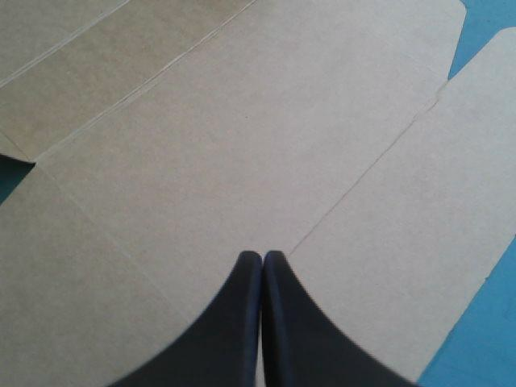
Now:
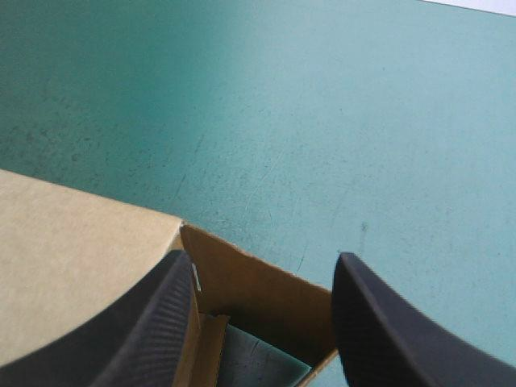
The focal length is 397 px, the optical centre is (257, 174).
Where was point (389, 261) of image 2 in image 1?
[504, 91]
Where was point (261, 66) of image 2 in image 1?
out of view
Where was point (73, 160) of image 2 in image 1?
out of view
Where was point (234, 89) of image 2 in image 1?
out of view
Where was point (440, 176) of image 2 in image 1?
out of view
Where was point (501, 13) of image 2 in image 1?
out of view
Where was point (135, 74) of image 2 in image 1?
out of view
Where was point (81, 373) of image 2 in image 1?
on the gripper
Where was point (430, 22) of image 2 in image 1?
out of view
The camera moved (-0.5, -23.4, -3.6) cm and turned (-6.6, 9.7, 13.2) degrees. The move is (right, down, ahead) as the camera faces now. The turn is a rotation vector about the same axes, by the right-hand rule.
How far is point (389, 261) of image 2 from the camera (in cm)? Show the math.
In image 1: (504, 91)
Lens distortion: small
Corrected for the turn = (504, 91) rotated by (6.6, -9.7, -13.2) degrees = (398, 6)
Disparity in y = 6 - 261 = -255 px
Pixels from centre = 6 - 174 = -168 px
Depth = (focal length · move down - pixels from centre · move ahead) / disparity = (397 · (-23.4) - (-168) · (-3.6)) / (-255) = (-9289.8 - 604.8) / (-255) = -9894.6 / (-255) = 38.8 cm
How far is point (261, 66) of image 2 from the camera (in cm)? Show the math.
In image 1: out of view, so can't triangulate
Depth ≈ 49.4 cm
